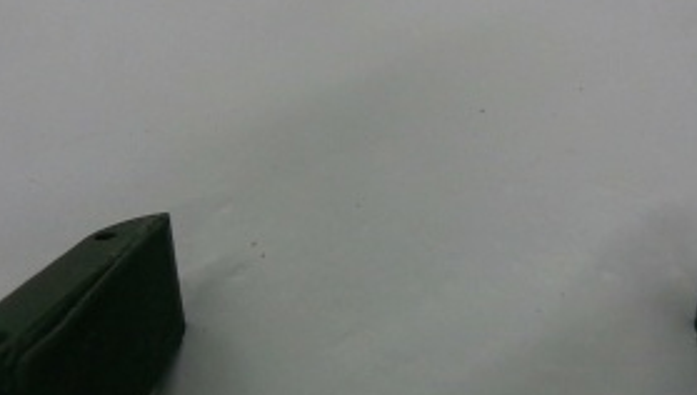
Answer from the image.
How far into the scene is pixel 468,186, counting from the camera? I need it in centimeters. ~11.0cm.
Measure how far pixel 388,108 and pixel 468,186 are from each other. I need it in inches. ~1.0in.
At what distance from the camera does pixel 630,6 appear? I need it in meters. ~0.130m.
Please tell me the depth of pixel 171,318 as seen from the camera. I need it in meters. ~0.091m.
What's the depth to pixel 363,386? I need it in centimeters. ~9.3cm.
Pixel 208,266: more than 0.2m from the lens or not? Nope.
